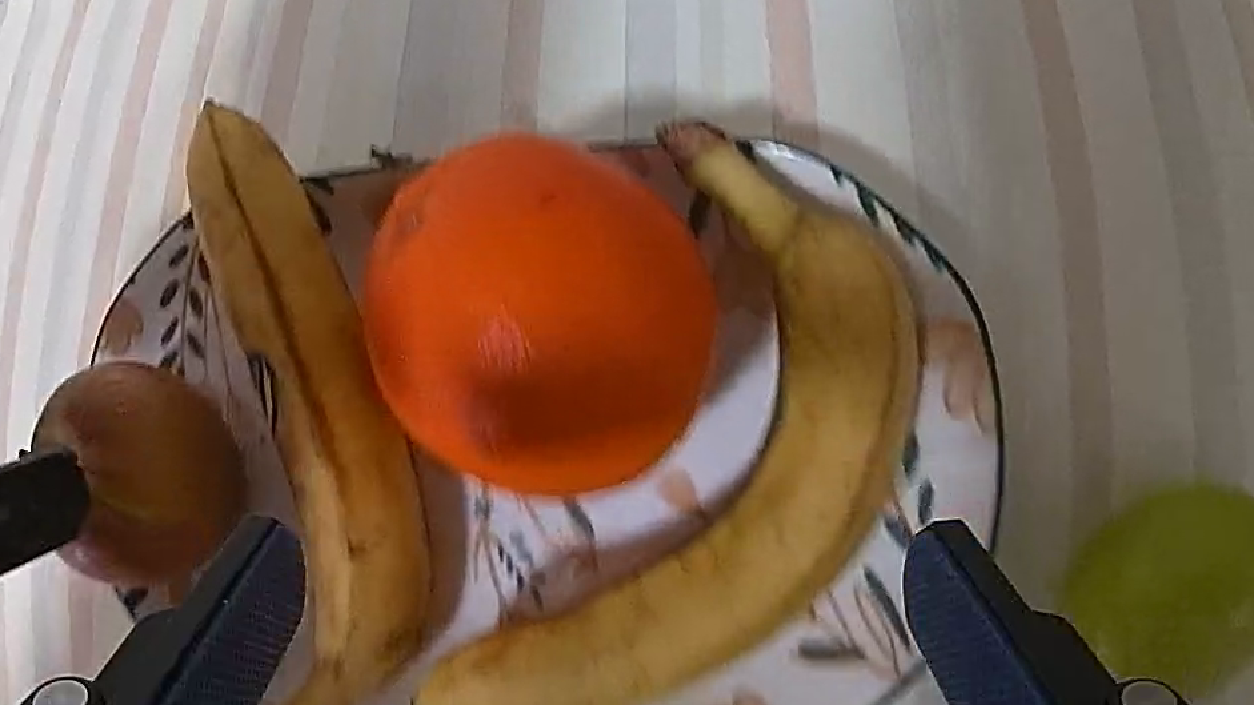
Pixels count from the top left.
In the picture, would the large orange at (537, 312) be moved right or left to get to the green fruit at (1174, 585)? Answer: right
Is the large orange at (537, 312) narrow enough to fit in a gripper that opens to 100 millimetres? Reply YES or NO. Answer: YES
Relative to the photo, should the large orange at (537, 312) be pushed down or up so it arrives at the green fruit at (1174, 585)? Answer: down
